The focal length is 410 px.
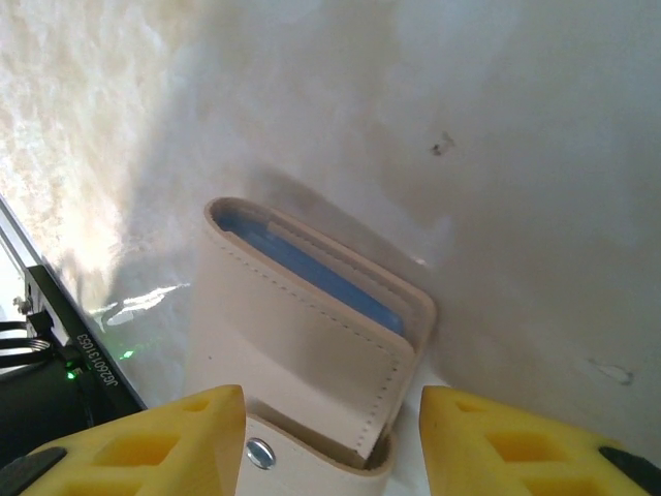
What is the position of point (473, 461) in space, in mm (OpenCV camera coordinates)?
(22, 32, 62)

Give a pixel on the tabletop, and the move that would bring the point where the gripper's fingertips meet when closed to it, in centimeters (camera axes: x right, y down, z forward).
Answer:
[495, 124], offset (3.3, -6.1, -1.1)

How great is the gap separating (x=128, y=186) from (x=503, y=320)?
0.167 metres

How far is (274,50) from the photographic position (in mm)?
115

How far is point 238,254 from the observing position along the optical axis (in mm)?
103

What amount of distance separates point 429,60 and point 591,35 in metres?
0.030

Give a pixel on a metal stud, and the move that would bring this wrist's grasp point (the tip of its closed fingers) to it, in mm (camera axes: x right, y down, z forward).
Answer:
[258, 452], offset (-21, 21, 20)

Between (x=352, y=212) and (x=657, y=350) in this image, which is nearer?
(x=657, y=350)

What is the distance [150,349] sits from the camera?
0.203m

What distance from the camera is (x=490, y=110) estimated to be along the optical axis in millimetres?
83

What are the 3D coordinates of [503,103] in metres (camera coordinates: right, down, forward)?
(0.035, -0.030, 0.081)

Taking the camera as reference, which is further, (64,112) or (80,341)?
(80,341)

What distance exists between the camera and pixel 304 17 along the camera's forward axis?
0.106 meters

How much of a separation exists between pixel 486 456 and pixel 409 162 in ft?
0.206

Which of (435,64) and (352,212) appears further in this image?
(352,212)

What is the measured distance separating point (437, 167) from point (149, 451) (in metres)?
0.081

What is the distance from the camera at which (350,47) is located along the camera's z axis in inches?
3.92

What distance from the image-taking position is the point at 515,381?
0.091 metres

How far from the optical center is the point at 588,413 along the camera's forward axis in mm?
82
